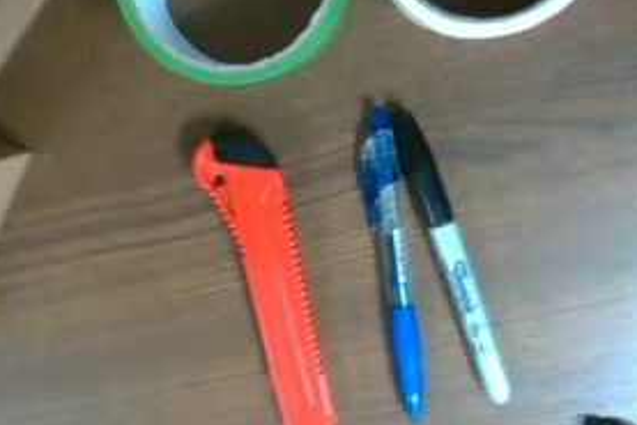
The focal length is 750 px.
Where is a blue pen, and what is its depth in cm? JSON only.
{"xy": [380, 157], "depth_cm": 32.2}
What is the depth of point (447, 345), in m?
0.339
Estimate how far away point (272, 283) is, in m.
0.334
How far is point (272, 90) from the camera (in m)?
0.333
